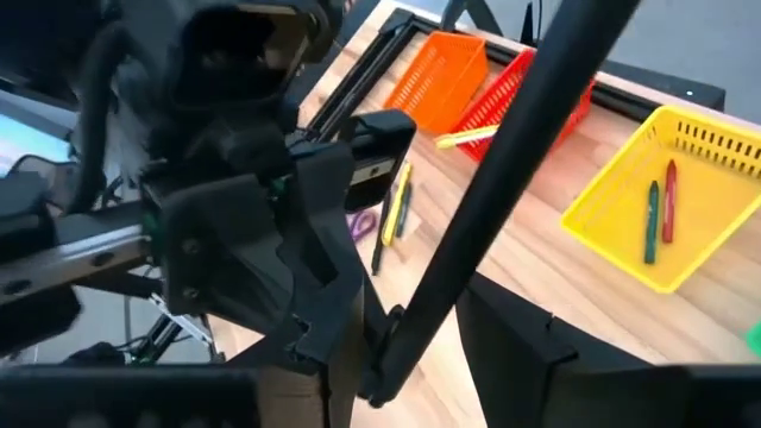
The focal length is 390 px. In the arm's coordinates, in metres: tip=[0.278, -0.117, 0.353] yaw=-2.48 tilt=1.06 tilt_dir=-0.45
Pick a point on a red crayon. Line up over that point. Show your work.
Red crayon: at (672, 189)
Where the gripper would land: (624, 394)
Gap right in the image: about 0.096 m
Gap up in the image: about 0.179 m
Image right, in the arm's axes = (cos(yaw), sin(yaw)) = (cos(-2.48), sin(-2.48)) = (-0.789, -0.614)
Image up, in the arm's axes = (-sin(yaw), cos(yaw)) = (0.614, -0.789)
Move = gap right * image right + gap up * image up = 0.096 * (-0.789, -0.614) + 0.179 * (0.614, -0.789) = (0.034, -0.200) m
Goal = tip + move = (0.278, -0.117) + (0.034, -0.200) = (0.312, -0.317) m
Distance to move = sqrt(0.034^2 + (-0.200)^2) = 0.203 m
Already lined up (within 0.02 m)? 0.203 >= 0.02, so no
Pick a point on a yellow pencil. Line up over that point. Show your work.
Yellow pencil: at (469, 138)
Where the gripper would land: (624, 394)
Gap right in the image: about -0.082 m
Gap up in the image: about 0.300 m
Image right, in the arm's axes = (cos(yaw), sin(yaw)) = (cos(-2.48), sin(-2.48)) = (-0.789, -0.614)
Image up, in the arm's axes = (-sin(yaw), cos(yaw)) = (0.614, -0.789)
Move = gap right * image right + gap up * image up = -0.082 * (-0.789, -0.614) + 0.300 * (0.614, -0.789) = (0.249, -0.186) m
Goal = tip + move = (0.278, -0.117) + (0.249, -0.186) = (0.527, -0.303) m
Distance to move = sqrt(0.249^2 + (-0.186)^2) = 0.311 m
Already lined up (within 0.02 m)? 0.311 >= 0.02, so no
